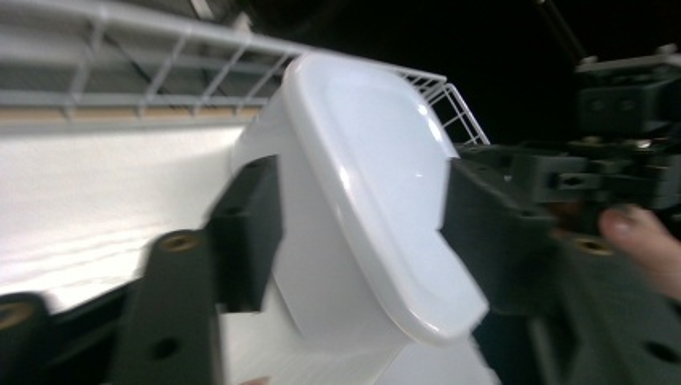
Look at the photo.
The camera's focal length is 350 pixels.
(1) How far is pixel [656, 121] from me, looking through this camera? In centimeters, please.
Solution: 21.2
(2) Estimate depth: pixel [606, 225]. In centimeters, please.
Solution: 21.4
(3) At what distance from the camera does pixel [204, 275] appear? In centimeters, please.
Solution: 6.6
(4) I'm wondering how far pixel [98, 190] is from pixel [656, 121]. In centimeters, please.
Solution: 41.2
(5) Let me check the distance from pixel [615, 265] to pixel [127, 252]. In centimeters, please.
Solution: 32.5
